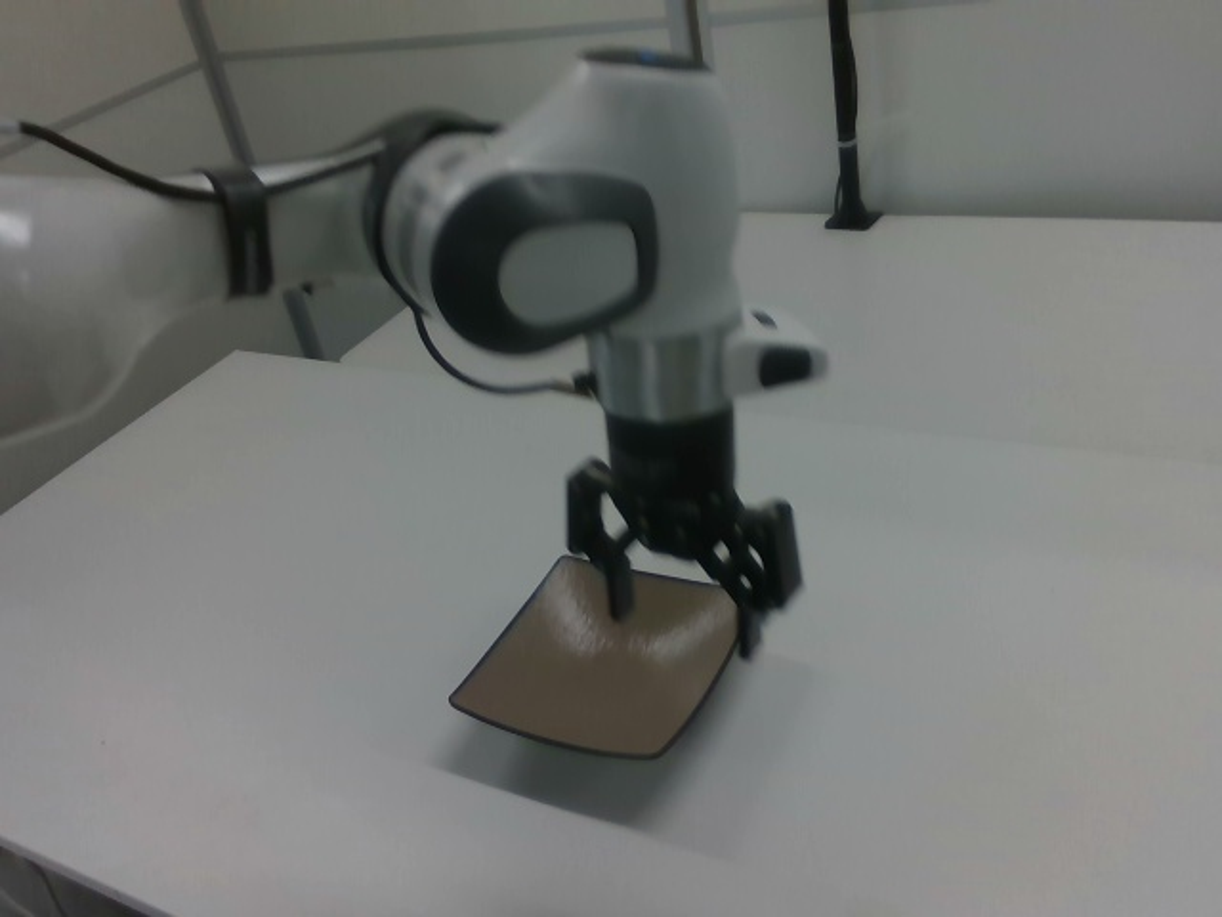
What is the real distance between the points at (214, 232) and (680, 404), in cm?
24.8
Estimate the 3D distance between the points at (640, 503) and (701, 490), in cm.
5.5
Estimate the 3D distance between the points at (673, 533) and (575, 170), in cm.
23.1
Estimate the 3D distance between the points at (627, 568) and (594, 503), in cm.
5.7
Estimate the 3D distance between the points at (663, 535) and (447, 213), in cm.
25.3
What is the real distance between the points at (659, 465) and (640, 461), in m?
0.01
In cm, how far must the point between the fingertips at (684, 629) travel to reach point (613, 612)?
4.7
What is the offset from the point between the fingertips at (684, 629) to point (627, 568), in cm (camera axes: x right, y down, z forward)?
-3.6, -3.8, 1.1
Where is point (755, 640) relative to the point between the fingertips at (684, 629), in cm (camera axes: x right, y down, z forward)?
4.0, 0.1, -3.8
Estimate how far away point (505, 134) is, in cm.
54.9
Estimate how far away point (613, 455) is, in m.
0.65
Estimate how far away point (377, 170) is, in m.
0.59
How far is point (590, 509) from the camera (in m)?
0.72
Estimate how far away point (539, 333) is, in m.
0.54
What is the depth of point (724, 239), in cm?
58.3
